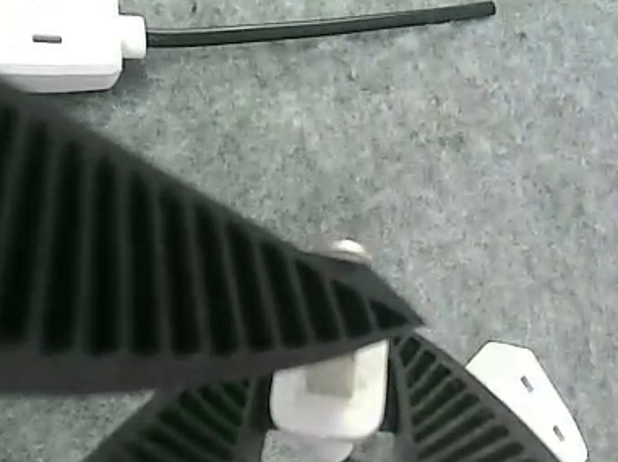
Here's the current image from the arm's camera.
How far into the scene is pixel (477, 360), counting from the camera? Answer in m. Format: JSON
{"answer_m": 0.237}
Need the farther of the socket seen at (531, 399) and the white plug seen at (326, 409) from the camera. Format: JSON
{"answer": "socket"}
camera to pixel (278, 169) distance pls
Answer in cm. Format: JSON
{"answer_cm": 23.2}
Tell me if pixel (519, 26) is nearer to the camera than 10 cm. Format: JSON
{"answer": false}
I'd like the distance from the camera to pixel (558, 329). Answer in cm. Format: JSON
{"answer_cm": 26.1}
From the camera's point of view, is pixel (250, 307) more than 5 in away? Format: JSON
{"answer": false}
